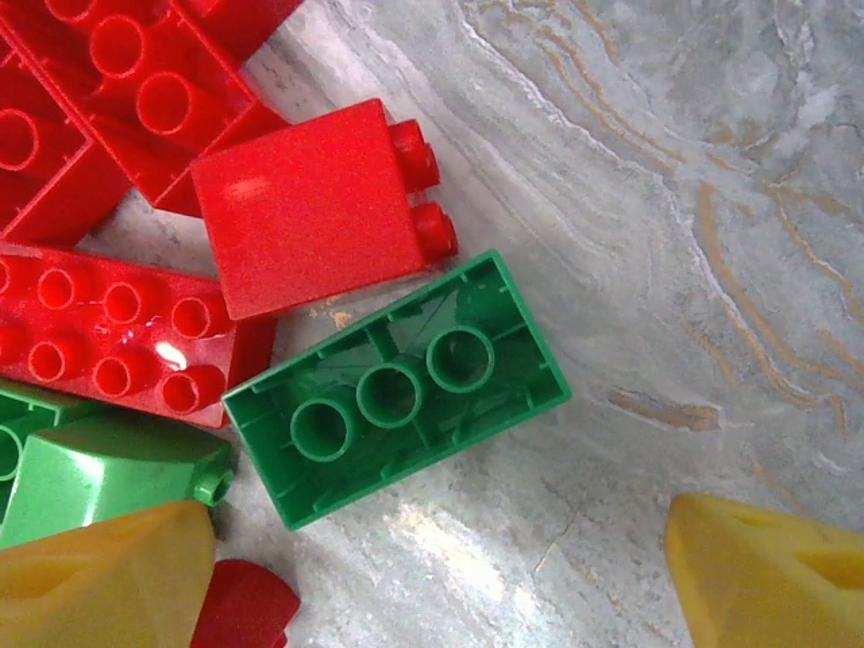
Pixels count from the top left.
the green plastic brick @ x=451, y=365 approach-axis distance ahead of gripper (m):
0.03
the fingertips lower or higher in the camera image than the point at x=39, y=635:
higher
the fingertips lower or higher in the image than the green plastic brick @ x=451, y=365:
lower
